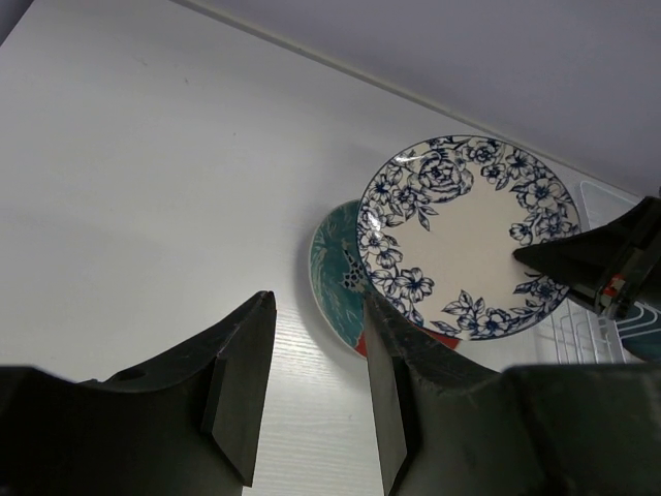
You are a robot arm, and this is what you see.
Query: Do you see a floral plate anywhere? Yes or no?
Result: Yes
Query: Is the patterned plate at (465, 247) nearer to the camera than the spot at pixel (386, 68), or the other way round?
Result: The patterned plate at (465, 247)
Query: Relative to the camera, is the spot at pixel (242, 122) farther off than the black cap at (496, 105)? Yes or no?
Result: I don't see the black cap anywhere in the frame.
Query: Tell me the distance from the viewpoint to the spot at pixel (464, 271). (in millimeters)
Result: 379 mm
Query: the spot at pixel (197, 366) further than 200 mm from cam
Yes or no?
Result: No
